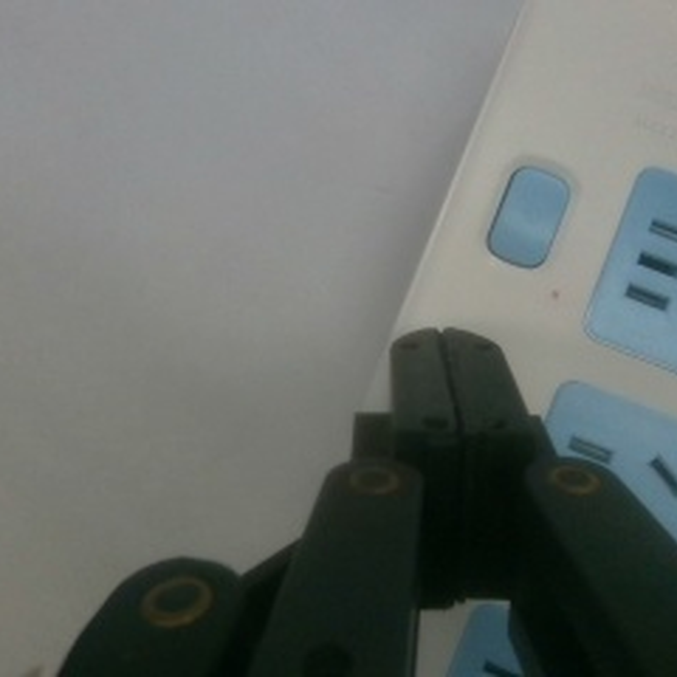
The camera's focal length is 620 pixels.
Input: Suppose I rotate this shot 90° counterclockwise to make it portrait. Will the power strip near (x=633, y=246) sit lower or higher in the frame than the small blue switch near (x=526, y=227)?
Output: Higher.
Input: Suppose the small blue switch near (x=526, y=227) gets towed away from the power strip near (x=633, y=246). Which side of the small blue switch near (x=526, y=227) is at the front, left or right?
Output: Left.
